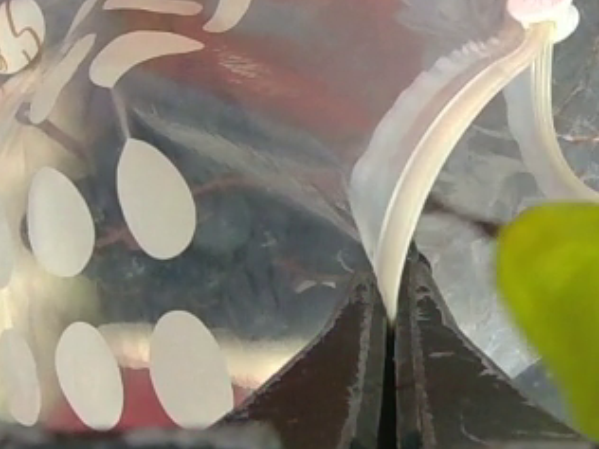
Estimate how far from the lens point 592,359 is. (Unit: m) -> 0.139 m.
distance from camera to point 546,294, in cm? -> 15.4 cm.
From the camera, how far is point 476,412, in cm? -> 8.2 cm.
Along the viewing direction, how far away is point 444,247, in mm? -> 390 mm.
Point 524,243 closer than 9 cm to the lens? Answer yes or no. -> No.
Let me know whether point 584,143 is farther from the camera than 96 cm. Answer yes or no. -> No.
